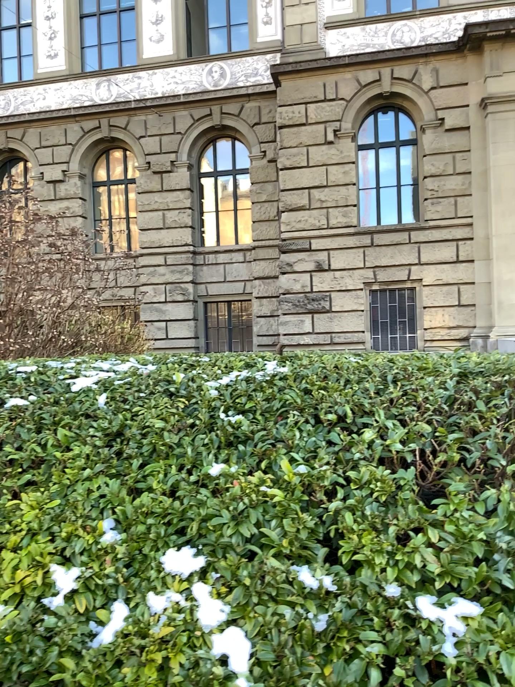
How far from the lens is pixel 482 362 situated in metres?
2.88

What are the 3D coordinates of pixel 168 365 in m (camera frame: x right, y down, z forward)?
(-0.50, 0.17, 3.25)

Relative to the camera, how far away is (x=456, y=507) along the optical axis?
1.91 m

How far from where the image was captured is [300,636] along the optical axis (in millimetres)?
1616

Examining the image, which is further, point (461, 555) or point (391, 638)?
point (461, 555)

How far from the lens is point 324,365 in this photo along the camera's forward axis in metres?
3.17

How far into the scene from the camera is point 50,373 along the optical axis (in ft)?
10.3

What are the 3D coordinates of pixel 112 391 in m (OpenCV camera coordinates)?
(-0.71, 0.27, 2.80)

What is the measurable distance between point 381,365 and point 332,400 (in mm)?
619

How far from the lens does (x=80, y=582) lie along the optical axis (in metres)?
1.85

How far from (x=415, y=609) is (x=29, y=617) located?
1.17 m

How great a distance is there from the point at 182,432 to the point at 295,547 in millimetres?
800

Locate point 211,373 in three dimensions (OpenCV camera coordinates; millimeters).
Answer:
(-238, 198, 3039)

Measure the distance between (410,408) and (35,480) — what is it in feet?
5.17

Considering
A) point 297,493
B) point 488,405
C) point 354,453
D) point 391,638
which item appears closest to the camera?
point 391,638

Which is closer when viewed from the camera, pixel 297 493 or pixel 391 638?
pixel 391 638

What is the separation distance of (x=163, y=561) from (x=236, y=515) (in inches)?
11.4

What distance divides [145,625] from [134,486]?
1.89 feet

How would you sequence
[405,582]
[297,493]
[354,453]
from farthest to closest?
[354,453], [297,493], [405,582]

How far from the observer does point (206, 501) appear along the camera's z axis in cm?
207

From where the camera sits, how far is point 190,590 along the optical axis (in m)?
1.79

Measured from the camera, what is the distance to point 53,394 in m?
2.82
